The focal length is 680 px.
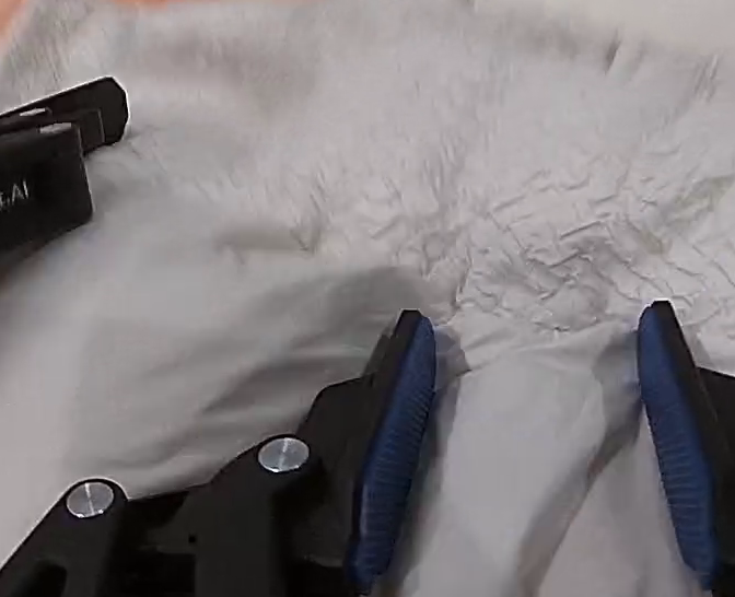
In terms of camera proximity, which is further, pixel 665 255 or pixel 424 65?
pixel 424 65

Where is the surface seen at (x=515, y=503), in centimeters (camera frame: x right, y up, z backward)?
(2.1, -3.2, -10.0)

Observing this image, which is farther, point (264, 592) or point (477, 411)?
point (477, 411)

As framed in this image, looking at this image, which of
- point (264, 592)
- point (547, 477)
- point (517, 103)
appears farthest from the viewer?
point (517, 103)

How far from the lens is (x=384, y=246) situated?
0.501 ft

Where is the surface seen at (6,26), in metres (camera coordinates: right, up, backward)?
(-0.259, 0.164, -0.388)

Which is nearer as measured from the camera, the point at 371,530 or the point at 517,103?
the point at 371,530

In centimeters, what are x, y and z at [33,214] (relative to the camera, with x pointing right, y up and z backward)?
(-8.0, 1.5, -14.5)

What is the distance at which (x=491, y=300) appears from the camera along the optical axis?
0.456 feet

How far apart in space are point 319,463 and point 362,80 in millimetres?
133

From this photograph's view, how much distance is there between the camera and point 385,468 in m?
0.087

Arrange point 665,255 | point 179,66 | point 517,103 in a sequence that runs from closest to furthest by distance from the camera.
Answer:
1. point 665,255
2. point 517,103
3. point 179,66

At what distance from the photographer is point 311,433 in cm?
9.1

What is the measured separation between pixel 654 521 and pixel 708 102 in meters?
0.112

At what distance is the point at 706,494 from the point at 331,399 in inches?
2.06

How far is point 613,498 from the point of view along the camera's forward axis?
10.1cm

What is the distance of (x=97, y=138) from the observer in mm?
185

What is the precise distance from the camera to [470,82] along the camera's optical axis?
175mm

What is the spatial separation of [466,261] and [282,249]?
42 millimetres

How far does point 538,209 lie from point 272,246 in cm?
6.1

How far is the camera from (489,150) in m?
0.160

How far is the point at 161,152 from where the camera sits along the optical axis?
0.185 metres

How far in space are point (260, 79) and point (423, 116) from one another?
57 mm
